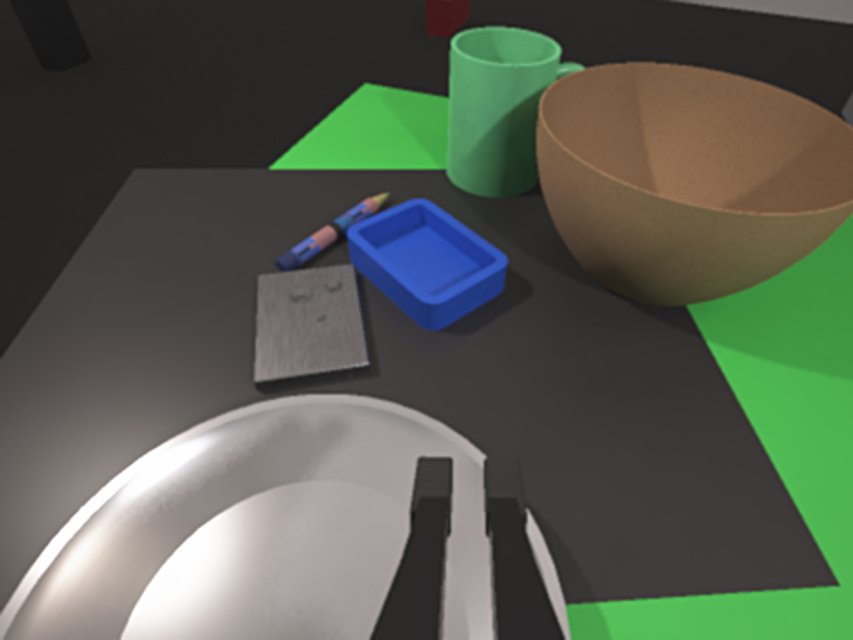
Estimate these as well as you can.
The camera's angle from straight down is 43 deg.
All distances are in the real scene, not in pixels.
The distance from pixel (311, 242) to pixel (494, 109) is 16 centimeters.
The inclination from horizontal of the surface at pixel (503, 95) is 90 deg.
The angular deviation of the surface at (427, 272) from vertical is 90 deg.
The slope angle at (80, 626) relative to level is 31 deg.
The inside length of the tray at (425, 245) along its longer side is 8 centimeters.
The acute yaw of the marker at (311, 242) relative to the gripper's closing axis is 57 deg.
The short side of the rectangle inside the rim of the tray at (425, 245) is 5 centimeters.
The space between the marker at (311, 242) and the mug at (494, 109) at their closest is 6 centimeters.
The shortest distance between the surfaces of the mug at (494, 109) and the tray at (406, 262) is 6 centimeters.
